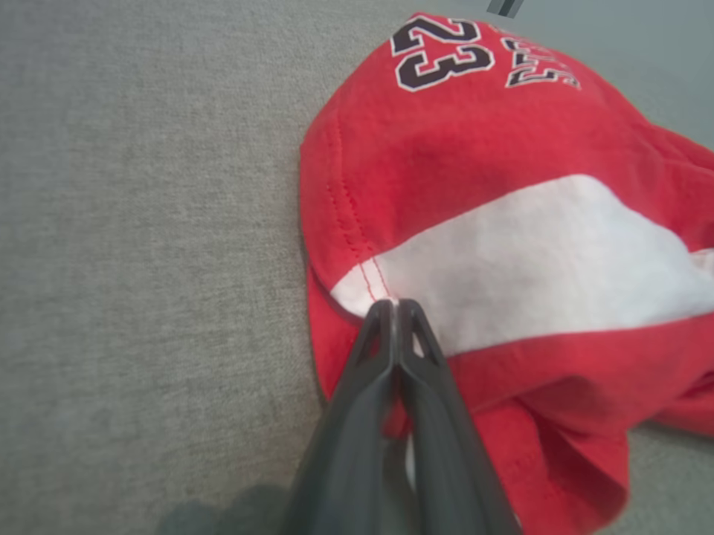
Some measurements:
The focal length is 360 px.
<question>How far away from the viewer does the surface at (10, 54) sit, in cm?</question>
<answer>~13.6 centimetres</answer>
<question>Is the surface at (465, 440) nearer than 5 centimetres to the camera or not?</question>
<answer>no</answer>
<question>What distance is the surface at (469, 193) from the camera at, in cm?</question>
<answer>~9.8 centimetres</answer>
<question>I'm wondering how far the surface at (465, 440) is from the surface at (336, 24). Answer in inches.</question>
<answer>~8.9 inches</answer>
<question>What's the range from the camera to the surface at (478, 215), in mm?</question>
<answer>~97 millimetres</answer>
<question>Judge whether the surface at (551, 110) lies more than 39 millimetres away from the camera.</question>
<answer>yes</answer>
